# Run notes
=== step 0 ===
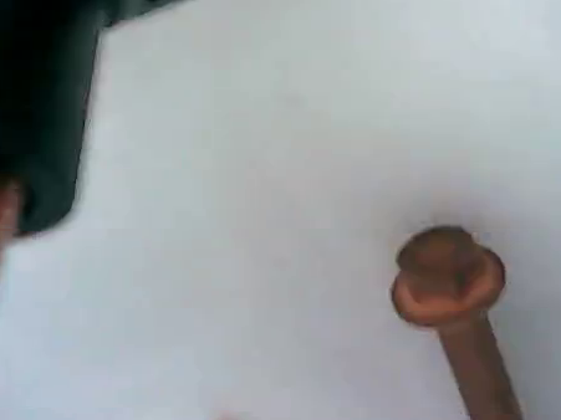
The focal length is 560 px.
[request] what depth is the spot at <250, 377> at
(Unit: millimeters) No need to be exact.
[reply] 199 millimetres
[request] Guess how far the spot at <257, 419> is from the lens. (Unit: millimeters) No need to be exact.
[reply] 198 millimetres
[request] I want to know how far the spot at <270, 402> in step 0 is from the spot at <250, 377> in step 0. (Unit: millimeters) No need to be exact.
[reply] 11 millimetres
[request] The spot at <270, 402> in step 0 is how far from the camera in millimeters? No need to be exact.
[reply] 199 millimetres
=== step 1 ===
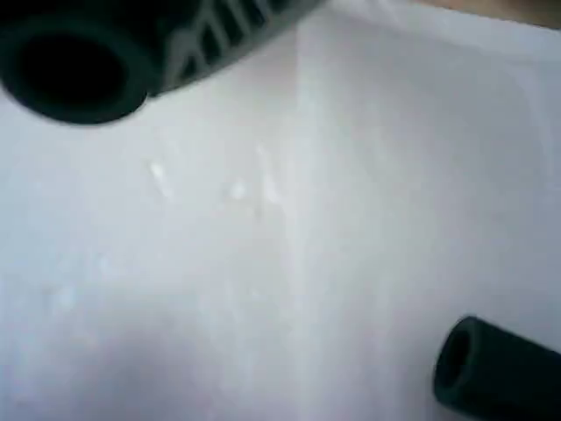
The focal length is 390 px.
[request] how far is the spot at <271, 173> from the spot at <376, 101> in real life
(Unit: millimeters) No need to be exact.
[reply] 58 millimetres
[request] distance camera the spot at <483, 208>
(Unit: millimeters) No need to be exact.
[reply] 191 millimetres
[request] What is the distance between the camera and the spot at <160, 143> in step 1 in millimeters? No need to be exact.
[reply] 184 millimetres
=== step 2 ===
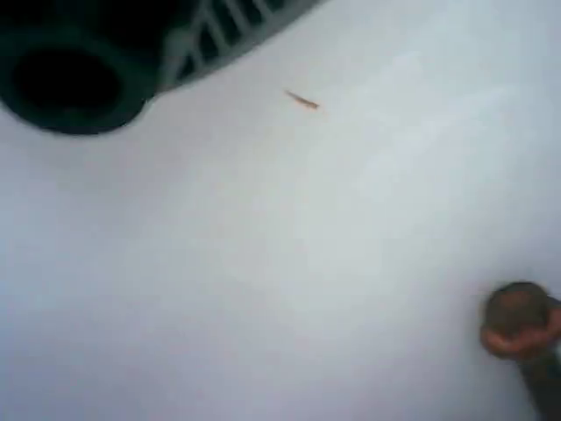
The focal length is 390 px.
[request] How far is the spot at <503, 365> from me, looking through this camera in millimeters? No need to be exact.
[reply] 184 millimetres
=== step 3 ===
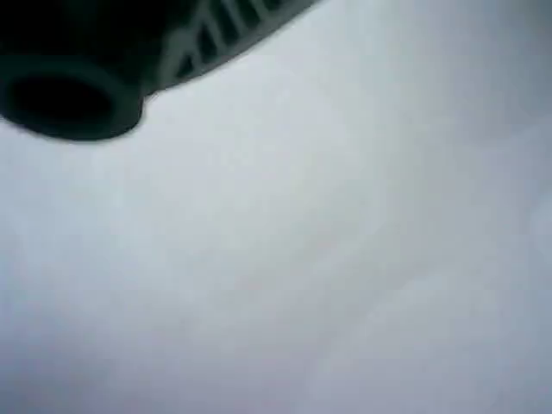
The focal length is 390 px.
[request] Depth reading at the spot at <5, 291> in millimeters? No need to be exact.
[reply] 209 millimetres
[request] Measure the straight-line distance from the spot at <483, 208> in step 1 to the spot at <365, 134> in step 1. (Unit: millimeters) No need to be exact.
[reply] 70 millimetres
